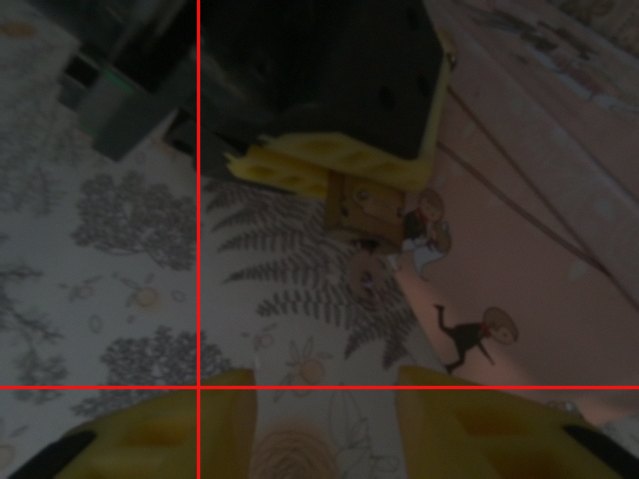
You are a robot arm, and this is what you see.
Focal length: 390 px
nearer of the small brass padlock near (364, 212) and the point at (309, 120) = the point at (309, 120)
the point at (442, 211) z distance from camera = 5.2 inches
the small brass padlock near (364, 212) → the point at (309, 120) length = 1.6 inches
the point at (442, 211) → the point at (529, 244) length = 1.2 inches
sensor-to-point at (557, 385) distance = 4.2 inches
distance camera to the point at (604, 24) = 19.3 inches
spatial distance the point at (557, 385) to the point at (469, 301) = 1.3 inches
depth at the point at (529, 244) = 4.3 inches
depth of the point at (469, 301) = 5.0 inches
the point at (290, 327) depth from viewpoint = 7.1 inches
